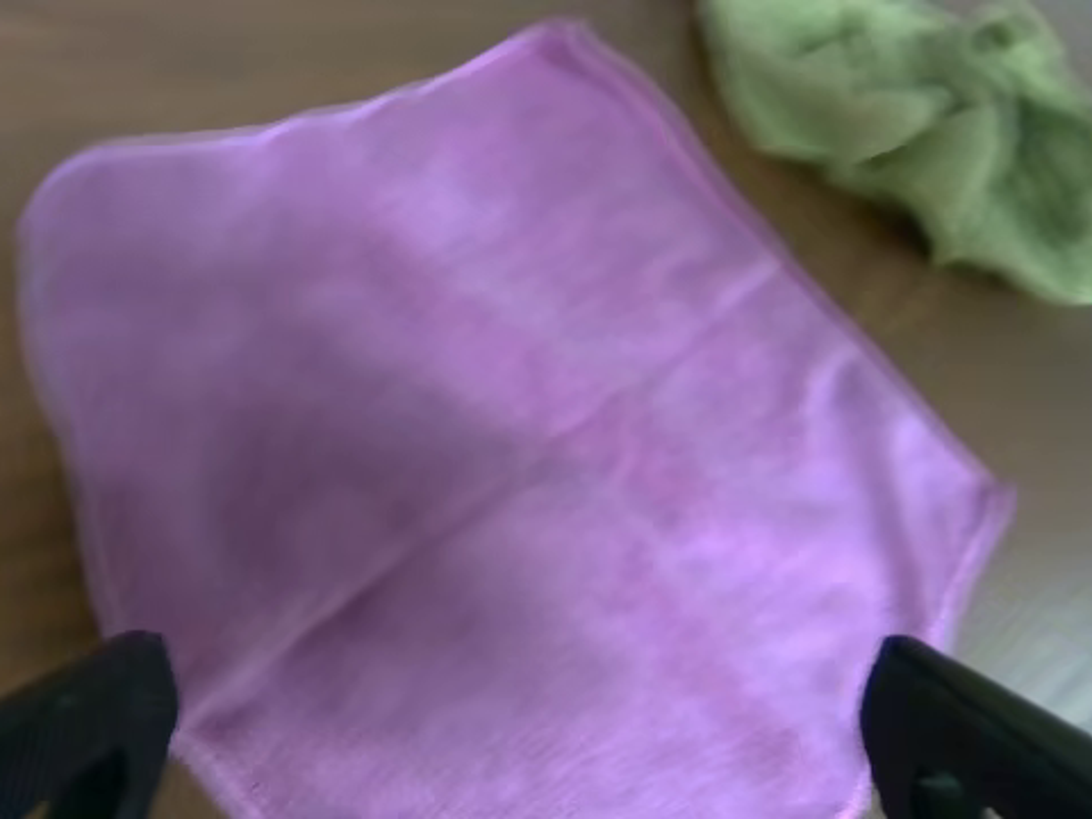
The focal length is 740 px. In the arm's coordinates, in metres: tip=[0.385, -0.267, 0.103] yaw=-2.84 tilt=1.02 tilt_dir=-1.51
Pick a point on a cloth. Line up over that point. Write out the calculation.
Cloth: at (531, 501)
Where the gripper would land: (343, 748)
Offset right in the picture ≈ 0.050 m
Offset up in the picture ≈ 0.073 m
Picture right, in the arm's axes = (cos(yaw), sin(yaw)) = (cos(-2.84), sin(-2.84)) = (-0.955, -0.297)
Picture up, in the arm's axes = (-sin(yaw), cos(yaw)) = (0.297, -0.955)
Move = offset right · picture right + offset up · picture up = 0.050 · (-0.955, -0.297) + 0.073 · (0.297, -0.955) = (-0.026, -0.085) m
New position = tip + move = (0.385, -0.267) + (-0.026, -0.085) = (0.359, -0.352) m
Distance to move = √((-0.026)² + (-0.085)²) = 0.089 m
Lined up to begin with (within 0.02 m)? 0.089 ≥ 0.02, so no
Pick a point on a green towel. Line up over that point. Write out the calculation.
Green towel: at (929, 101)
Where the gripper would land: (343, 748)
Offset right in the picture ≈ 0.246 m
Offset up in the picture ≈ 0.303 m
Picture right, in the arm's axes = (cos(yaw), sin(yaw)) = (cos(-2.84), sin(-2.84)) = (-0.955, -0.297)
Picture up, in the arm's axes = (-sin(yaw), cos(yaw)) = (0.297, -0.955)
Move = offset right · picture right + offset up · picture up = 0.246 · (-0.955, -0.297) + 0.303 · (0.297, -0.955) = (-0.145, -0.362) m
New position = tip + move = (0.385, -0.267) + (-0.145, -0.362) = (0.240, -0.629) m
Distance to move = √((-0.145)² + (-0.362)²) = 0.390 m
Lined up to begin with (within 0.02 m)? 0.390 ≥ 0.02, so no
